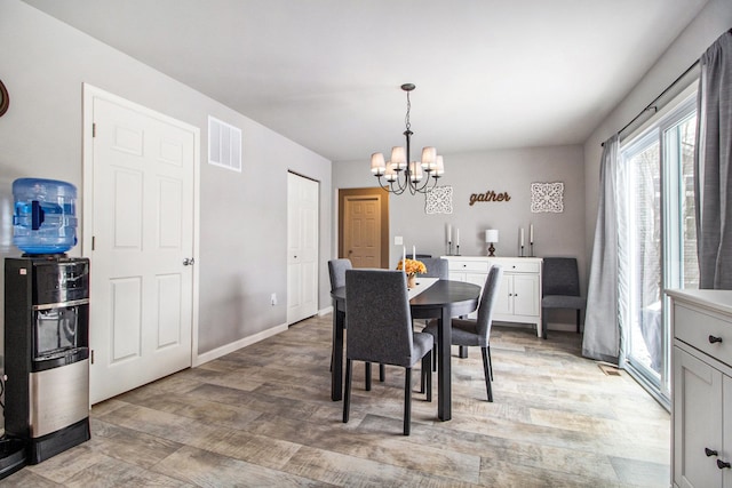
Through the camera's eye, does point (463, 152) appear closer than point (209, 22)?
No

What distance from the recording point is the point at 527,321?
4.46 meters

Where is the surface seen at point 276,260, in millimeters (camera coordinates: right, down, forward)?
(-1085, 194, 4367)

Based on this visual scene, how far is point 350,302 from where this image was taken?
85.7 inches

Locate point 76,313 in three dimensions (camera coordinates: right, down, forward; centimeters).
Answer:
(-158, 38, 197)

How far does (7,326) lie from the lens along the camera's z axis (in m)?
1.84

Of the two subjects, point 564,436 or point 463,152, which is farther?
point 463,152

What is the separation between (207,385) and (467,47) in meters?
3.08

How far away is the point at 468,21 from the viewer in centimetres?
211

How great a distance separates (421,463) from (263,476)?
767mm

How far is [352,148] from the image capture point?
16.4ft

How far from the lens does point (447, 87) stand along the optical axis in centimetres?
302

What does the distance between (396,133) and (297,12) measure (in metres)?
2.37

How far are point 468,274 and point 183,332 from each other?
10.9ft

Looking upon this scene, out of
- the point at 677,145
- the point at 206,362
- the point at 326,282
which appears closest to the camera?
the point at 677,145

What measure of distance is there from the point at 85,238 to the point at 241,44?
1.62 metres

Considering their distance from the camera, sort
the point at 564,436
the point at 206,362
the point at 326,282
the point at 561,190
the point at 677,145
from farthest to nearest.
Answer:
the point at 326,282, the point at 561,190, the point at 206,362, the point at 677,145, the point at 564,436

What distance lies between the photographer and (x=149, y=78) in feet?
8.99

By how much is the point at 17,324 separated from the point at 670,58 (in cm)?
410

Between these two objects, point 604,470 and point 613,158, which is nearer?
point 604,470

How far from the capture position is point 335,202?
582 centimetres

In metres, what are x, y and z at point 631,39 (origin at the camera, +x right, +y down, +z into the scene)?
(1.67, -1.28, 2.27)

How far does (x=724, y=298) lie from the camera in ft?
4.12
